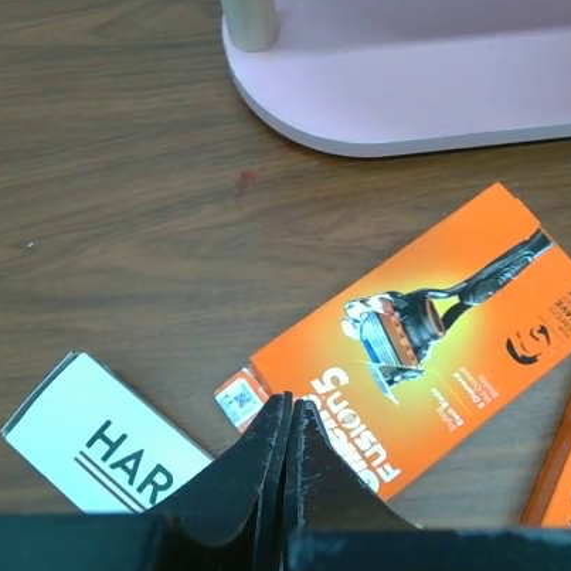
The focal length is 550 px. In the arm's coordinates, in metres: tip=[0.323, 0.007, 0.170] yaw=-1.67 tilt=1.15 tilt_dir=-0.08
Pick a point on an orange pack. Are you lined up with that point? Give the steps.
Orange pack: at (428, 335)
Spot straight below the gripper: (315, 452)
Gap right in the picture ≈ 0.060 m
Gap up in the picture ≈ 0.059 m
Picture right, in the arm's axes = (cos(yaw), sin(yaw)) = (cos(-1.67), sin(-1.67)) = (-0.099, -0.995)
Picture up, in the arm's axes = (-sin(yaw), cos(yaw)) = (0.995, -0.099)
Move = gap right × picture right + gap up × picture up = 0.060 × (-0.099, -0.995) + 0.059 × (0.995, -0.099) = (0.053, -0.066) m
New position = tip + move = (0.323, 0.007) + (0.053, -0.066) = (0.376, -0.059) m
Distance to move = √(0.053² + (-0.066)²) = 0.085 m
Lined up (within 0.02 m)? 0.085 ≥ 0.02, so no
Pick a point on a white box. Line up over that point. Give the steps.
White box: at (102, 434)
Spot straight below the gripper: (315, 452)
Gap right in the picture ≈ -0.101 m
Gap up in the picture ≈ 0.006 m
Picture right, in the arm's axes = (cos(yaw), sin(yaw)) = (cos(-1.67), sin(-1.67)) = (-0.099, -0.995)
Picture up, in the arm's axes = (-sin(yaw), cos(yaw)) = (0.995, -0.099)
Move = gap right × picture right + gap up × picture up = -0.101 × (-0.099, -0.995) + 0.006 × (0.995, -0.099) = (0.016, 0.100) m
New position = tip + move = (0.323, 0.007) + (0.016, 0.100) = (0.339, 0.107) m
Distance to move = √(0.016² + 0.100²) = 0.101 m
Lined up before the move (within 0.02 m)? 0.101 ≥ 0.02, so no
